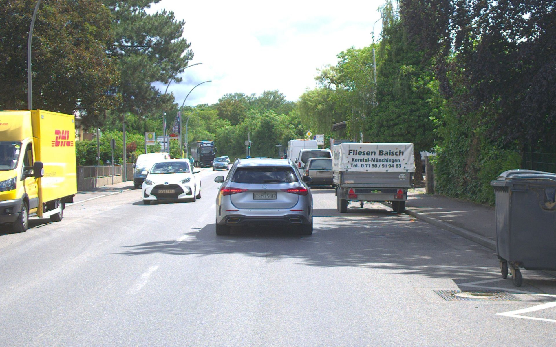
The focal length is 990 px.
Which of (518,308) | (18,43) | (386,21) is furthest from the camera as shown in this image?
(386,21)

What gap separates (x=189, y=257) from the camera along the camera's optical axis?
48.9ft

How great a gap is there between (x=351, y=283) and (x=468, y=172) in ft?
58.7

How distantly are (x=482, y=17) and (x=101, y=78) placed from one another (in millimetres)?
23493

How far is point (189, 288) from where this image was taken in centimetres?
1137

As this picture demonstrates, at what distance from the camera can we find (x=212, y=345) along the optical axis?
26.3ft

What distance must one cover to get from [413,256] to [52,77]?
28.2m

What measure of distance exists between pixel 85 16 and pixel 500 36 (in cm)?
2647

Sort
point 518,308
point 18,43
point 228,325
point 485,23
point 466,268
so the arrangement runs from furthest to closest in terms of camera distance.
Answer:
point 18,43
point 485,23
point 466,268
point 518,308
point 228,325

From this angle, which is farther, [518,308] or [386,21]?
[386,21]

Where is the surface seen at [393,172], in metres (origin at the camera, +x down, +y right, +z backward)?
(0.05, 2.93, -24.77)

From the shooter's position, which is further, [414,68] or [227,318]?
[414,68]

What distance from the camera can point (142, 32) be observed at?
48.3m

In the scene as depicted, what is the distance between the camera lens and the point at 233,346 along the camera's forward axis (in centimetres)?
793

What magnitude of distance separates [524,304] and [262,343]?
3421 mm

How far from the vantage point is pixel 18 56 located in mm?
38519

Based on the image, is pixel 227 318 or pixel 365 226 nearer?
pixel 227 318

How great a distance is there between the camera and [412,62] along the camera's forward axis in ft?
141

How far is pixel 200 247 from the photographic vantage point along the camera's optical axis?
1648 centimetres

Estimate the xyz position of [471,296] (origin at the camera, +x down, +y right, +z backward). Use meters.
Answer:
(1.37, 2.13, -10.78)

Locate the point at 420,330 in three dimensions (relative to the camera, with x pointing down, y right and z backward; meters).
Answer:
(1.40, 1.26, -8.67)

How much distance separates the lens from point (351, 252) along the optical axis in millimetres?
15612

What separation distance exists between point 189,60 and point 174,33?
1664mm
